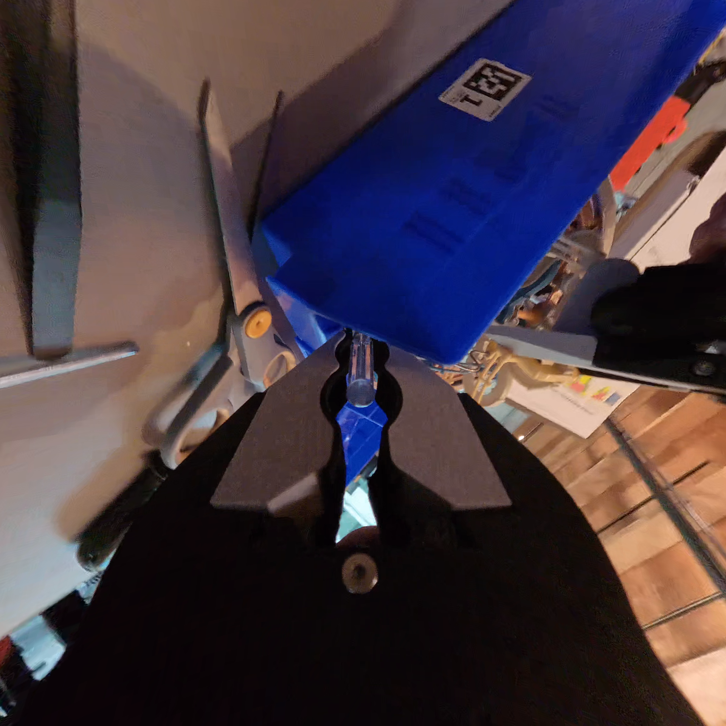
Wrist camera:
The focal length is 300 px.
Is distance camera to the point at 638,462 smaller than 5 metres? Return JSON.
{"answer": true}
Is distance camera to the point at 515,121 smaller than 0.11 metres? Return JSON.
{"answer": false}
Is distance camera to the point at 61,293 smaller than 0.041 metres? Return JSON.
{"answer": false}
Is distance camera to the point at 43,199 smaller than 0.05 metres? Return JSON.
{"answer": false}
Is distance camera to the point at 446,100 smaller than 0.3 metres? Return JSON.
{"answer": true}
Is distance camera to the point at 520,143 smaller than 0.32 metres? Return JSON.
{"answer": true}
